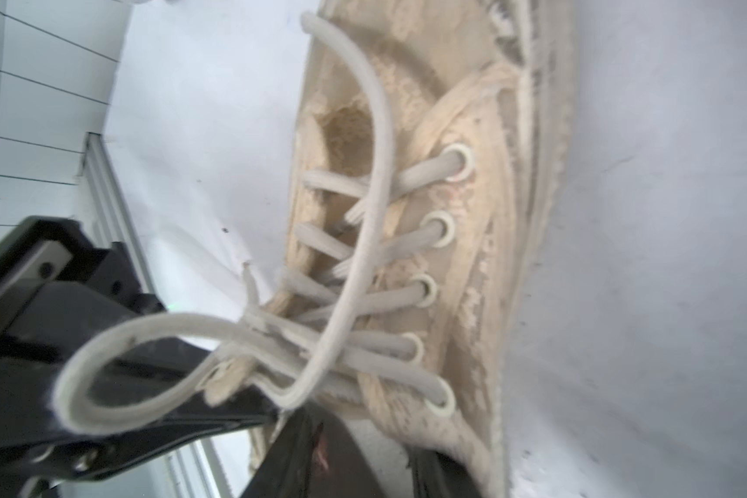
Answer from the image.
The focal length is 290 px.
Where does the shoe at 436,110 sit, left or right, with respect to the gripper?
right
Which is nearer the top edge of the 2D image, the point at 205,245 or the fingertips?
the point at 205,245
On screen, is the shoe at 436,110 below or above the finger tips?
above
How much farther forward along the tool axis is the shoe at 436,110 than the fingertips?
2.3 cm
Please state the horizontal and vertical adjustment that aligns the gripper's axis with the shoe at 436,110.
right: 2.0 cm / up: 8.5 cm
